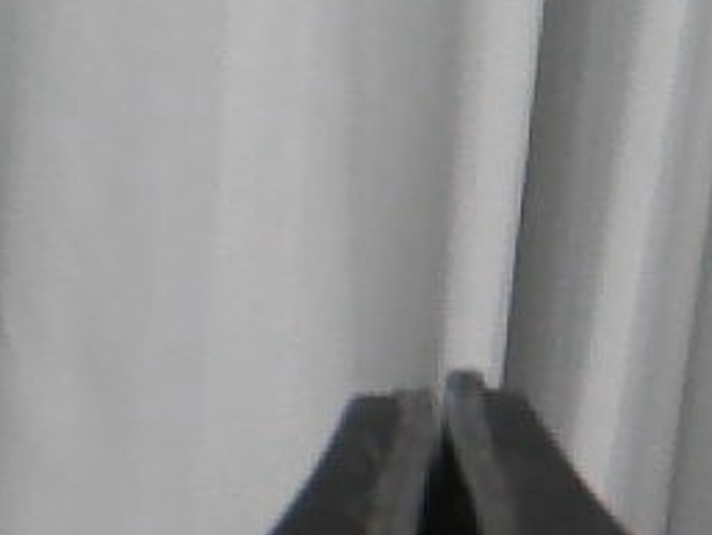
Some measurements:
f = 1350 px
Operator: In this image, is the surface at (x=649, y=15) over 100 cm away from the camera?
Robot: No
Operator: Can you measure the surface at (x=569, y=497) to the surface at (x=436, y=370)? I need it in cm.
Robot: Somewhere around 56.7 cm.
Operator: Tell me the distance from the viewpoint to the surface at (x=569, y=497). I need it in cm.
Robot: The depth is 9.8 cm.
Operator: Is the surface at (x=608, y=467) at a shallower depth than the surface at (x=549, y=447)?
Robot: No
